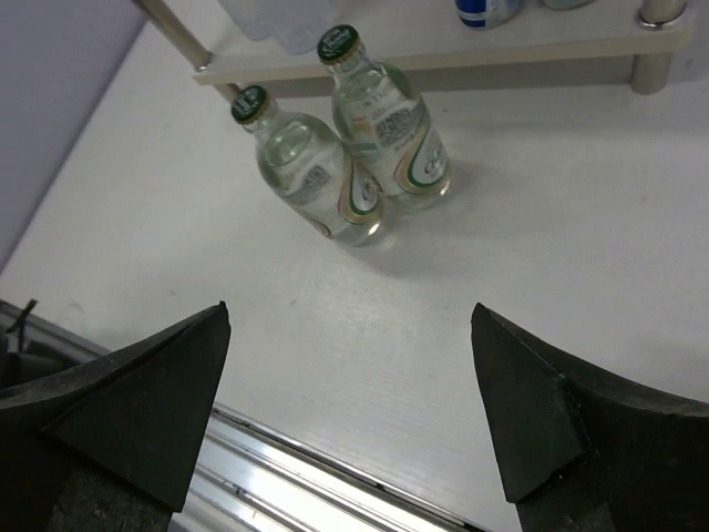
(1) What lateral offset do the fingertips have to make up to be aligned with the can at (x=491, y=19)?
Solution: Right by 4.1 inches.
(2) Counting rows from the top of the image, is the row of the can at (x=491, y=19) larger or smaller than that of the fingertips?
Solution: Smaller.
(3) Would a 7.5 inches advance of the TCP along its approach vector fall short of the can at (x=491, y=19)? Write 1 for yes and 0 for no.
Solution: 1
